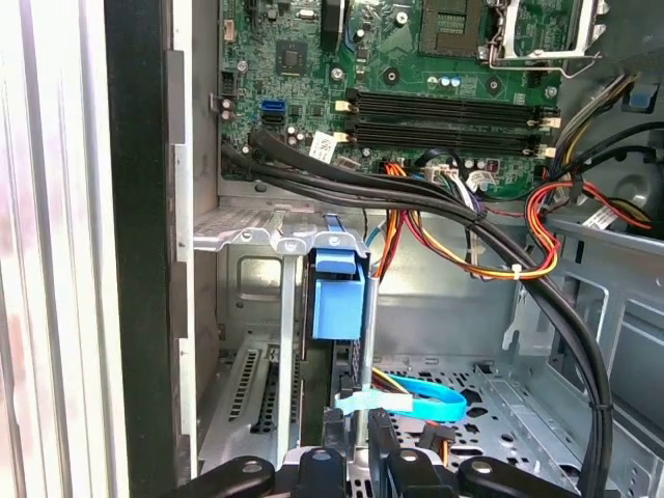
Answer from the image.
The open computer case at pixel (135, 260) is at a depth of 6 inches.
The estimated depth of the disk at pixel (337, 295) from the camera is 7 inches.
The photo places the surface at (621, 108) at a depth of 12 inches.
Measured from the camera, the green motherboard at pixel (436, 74) is 11 inches away.
